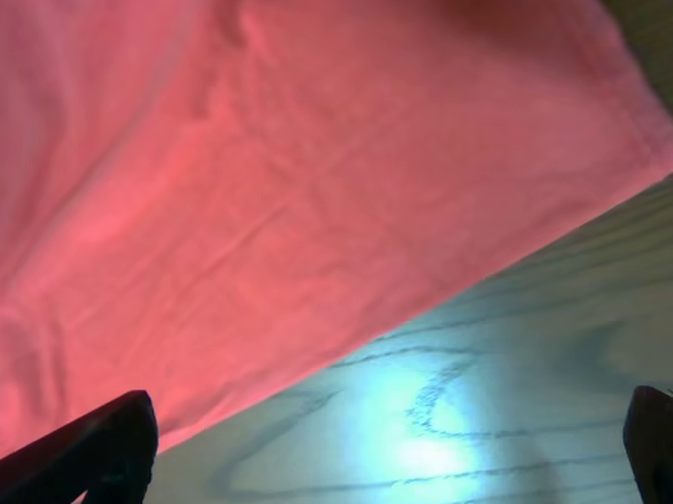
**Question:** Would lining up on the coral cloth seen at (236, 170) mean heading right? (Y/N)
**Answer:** N

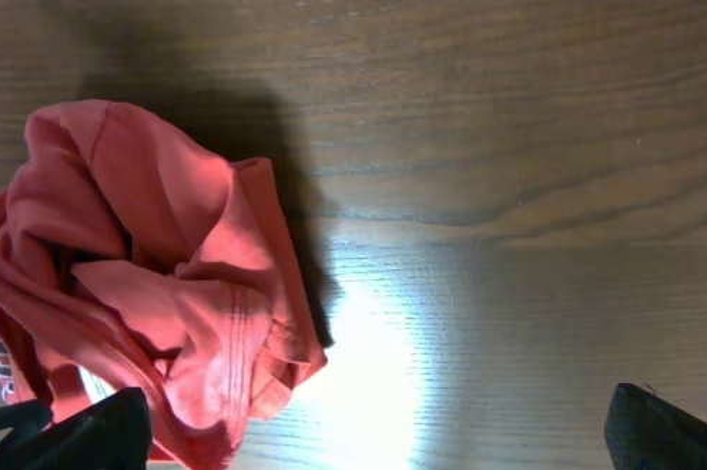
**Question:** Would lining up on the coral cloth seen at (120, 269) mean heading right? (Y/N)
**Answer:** N

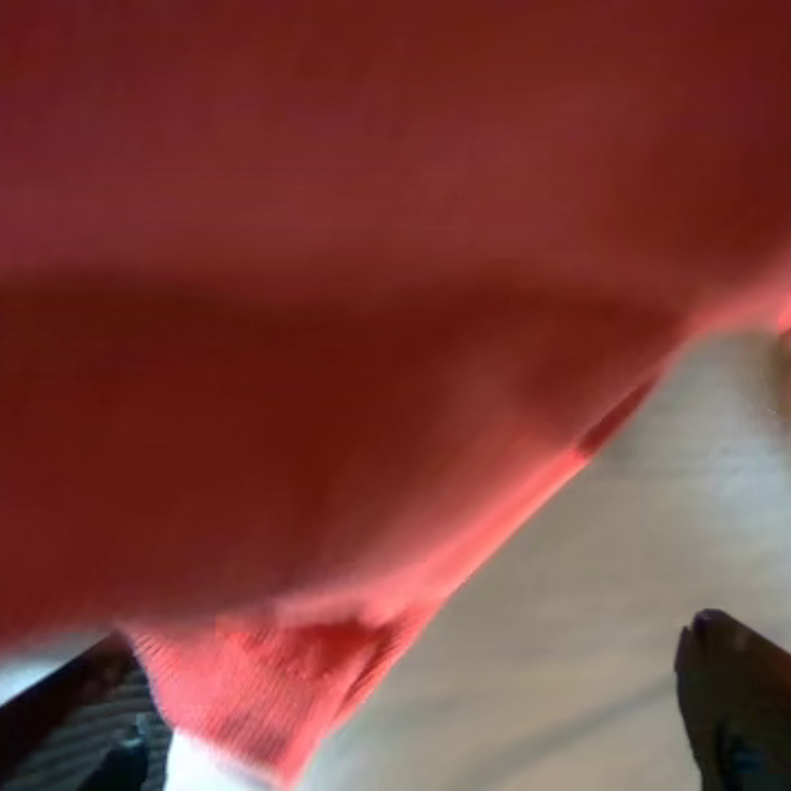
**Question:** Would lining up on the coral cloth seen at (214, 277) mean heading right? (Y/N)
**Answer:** N

